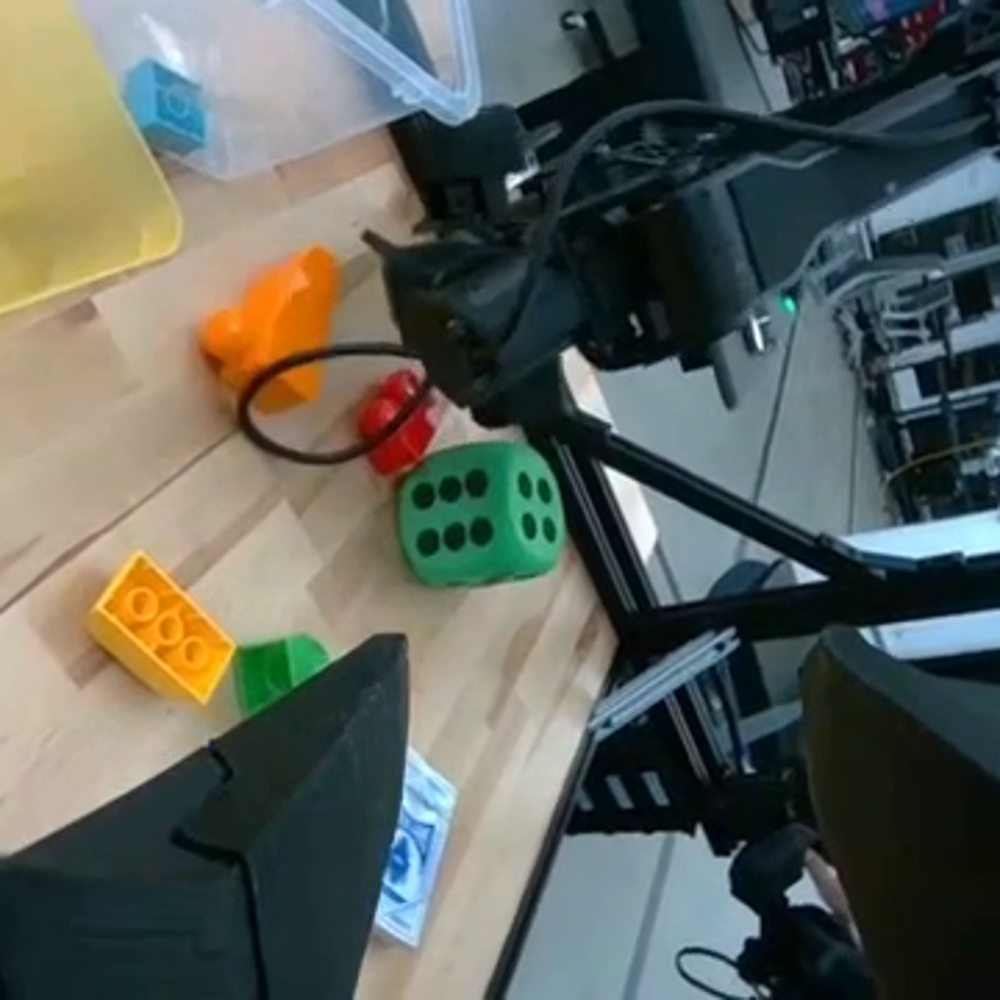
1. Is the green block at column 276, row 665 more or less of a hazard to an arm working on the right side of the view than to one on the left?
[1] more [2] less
2
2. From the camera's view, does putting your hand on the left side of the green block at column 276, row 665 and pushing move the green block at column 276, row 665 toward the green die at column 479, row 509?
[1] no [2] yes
2
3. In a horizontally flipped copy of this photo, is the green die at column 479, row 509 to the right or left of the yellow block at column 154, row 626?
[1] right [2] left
2
